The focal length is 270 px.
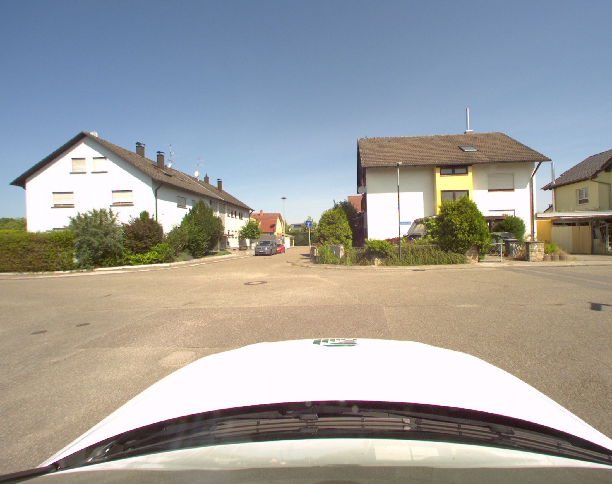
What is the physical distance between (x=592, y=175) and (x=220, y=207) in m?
40.2

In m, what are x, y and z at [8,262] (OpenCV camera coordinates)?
(-16.14, 1.07, 16.57)

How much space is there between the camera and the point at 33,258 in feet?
53.2

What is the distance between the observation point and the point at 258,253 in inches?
1281

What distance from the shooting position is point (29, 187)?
77.8ft

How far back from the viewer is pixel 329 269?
1345cm

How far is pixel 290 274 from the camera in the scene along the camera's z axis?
38.6 ft

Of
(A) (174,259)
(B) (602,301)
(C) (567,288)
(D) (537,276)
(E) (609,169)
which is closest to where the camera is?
(B) (602,301)

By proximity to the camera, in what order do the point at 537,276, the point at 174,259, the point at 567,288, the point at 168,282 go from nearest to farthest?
the point at 567,288 < the point at 537,276 < the point at 168,282 < the point at 174,259

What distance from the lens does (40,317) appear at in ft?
21.2

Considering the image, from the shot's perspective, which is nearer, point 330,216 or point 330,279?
point 330,279

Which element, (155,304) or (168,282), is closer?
(155,304)

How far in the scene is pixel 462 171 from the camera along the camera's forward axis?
62.1 feet

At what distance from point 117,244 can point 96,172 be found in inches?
359

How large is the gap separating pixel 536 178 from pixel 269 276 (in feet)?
68.9

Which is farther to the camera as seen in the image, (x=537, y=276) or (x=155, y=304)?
(x=537, y=276)

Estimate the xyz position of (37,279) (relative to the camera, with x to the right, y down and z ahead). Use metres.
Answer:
(-12.69, 1.75, 14.31)

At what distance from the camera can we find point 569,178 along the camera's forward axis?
27134mm

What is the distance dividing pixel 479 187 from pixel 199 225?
906 inches

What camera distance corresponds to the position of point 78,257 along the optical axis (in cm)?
1678

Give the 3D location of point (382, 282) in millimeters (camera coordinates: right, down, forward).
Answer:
(2568, 1314, 8728)

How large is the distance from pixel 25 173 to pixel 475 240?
3242 centimetres

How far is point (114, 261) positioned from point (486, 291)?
19974 mm
